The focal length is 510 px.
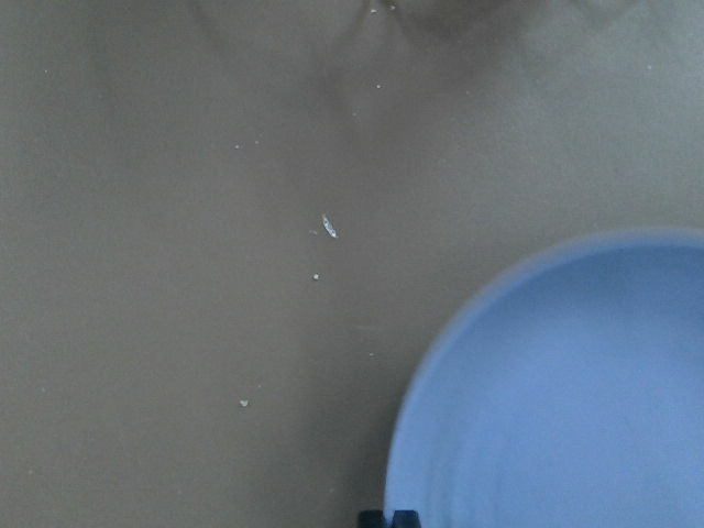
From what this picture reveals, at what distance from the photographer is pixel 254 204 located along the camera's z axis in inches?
8.02

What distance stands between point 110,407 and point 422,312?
0.117m

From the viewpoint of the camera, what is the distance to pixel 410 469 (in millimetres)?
175

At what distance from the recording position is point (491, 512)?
0.179 m

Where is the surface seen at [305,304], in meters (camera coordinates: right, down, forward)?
(-0.018, 0.014, 0.195)

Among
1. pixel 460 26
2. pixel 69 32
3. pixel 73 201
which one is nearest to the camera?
pixel 73 201

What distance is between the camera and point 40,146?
197mm

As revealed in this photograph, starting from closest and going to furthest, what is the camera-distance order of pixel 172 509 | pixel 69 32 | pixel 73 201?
1. pixel 172 509
2. pixel 73 201
3. pixel 69 32

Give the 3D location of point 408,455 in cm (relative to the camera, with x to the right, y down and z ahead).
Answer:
(1.9, 6.5, 17.6)

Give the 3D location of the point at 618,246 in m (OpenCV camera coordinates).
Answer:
(0.103, -0.008, 0.197)

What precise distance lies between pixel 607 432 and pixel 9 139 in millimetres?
253

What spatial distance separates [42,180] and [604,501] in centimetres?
24.0

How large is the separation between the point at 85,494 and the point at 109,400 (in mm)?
30

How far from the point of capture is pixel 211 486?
0.566 feet

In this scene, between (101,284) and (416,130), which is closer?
(101,284)

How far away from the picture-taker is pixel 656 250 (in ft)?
0.646

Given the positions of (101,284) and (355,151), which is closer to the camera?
(101,284)

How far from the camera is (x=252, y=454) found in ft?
0.582

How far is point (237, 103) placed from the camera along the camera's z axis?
0.706 ft

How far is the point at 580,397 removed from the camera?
0.191 m

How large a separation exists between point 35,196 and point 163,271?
2.21 inches

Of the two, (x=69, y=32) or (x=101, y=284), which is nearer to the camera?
(x=101, y=284)
